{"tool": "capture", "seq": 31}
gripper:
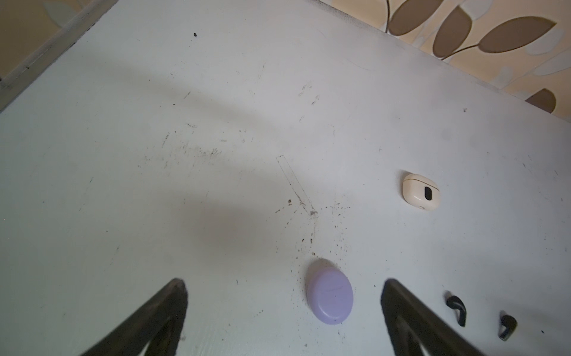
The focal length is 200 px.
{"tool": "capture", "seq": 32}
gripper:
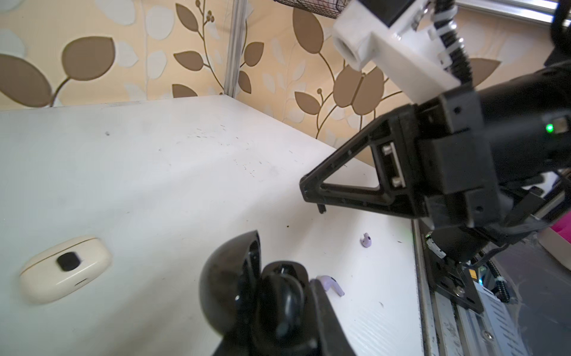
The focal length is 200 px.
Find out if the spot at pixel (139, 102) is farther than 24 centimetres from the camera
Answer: Yes
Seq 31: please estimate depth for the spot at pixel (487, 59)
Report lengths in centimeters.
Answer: 49.0 centimetres
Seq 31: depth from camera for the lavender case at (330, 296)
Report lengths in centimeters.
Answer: 20.0 centimetres
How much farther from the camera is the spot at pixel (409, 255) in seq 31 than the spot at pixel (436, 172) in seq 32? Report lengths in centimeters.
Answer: 16.4 centimetres
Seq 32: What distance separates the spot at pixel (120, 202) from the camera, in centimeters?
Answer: 26.3 centimetres
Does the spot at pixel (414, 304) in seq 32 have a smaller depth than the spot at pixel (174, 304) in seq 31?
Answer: No
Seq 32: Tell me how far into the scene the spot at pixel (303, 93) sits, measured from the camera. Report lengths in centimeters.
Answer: 70.9 centimetres
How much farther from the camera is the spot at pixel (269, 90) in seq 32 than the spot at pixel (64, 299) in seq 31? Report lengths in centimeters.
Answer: 59.9 centimetres
